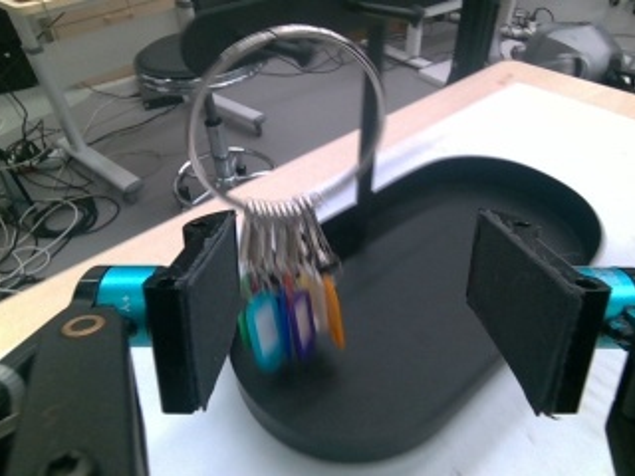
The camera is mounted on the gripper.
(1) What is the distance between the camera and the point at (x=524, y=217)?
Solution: 361 mm
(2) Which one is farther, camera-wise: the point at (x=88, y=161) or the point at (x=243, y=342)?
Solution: the point at (x=88, y=161)
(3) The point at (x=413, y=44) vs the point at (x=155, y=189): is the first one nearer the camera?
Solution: no
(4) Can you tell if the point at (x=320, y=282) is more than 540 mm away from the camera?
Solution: no
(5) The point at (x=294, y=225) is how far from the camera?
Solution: 213 mm
